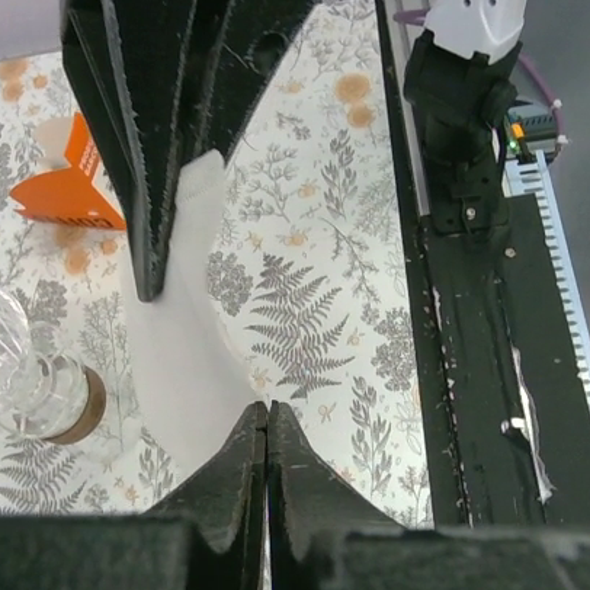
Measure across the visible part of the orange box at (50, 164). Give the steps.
True size ≈ 10.5 cm
Endpoints: (36, 128), (74, 225)
Size in pixels = sqrt((74 - 36)^2 + (225 - 128)^2) = 104 px
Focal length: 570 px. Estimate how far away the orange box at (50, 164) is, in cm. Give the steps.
Depth = focal length * true size / size in pixels = 570 * 10.5 / 104 = 57.5 cm
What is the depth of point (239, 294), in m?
0.58
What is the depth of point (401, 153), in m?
0.60
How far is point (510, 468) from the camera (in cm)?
48.1
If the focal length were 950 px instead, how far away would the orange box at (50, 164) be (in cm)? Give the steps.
Depth = focal length * true size / size in pixels = 950 * 10.5 / 104 = 95.9 cm
